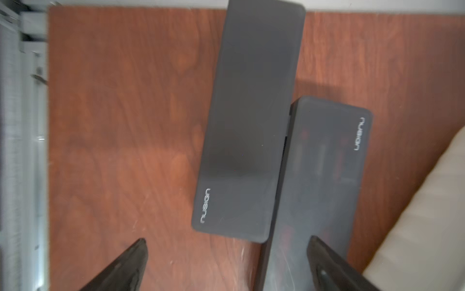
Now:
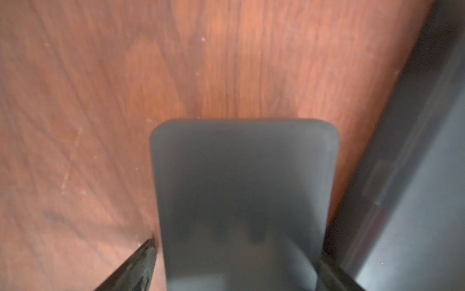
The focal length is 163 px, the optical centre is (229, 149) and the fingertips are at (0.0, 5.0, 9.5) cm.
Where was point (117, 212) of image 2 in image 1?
[160, 241]
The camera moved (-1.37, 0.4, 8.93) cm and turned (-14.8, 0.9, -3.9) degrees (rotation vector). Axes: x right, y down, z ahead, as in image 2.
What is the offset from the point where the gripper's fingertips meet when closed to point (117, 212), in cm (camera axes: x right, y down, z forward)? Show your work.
Match in image 1: (160, 241)
Lens distortion: small
Without the rotation = (160, 241) rotated by (14.8, -0.9, 3.9) degrees = (160, 188)
Shift in x = 160 - 117 = 43 px
Pixels from centre = 160 - 229 = -69 px
Depth = (focal length * move right - pixels from centre * move ahead) / shift = (163 * (-1.37) - (-69) * 8.93) / 43 = (-223.31 - (-616.17)) / 43 = 392.86 / 43 = 9.1 cm
Right of the camera ~ -6.3 cm
Down from the camera ~ 3.3 cm
From the fingertips = (right, down, depth) - fingertips = (-6.3, 3.3, 9.1) - (0.0, 5.0, 9.5) = (-6.3, -1.7, -0.4) cm
Between the fingers? no
